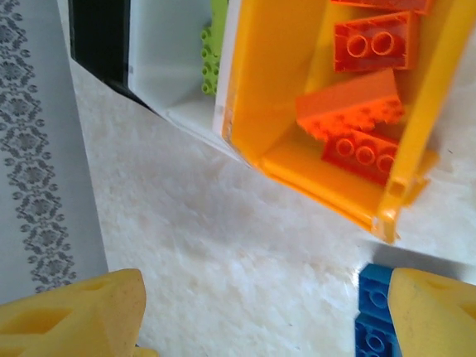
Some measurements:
> from the fingertips, is the orange legos seen at 364,42 under 0.4 m away
True or false?
true
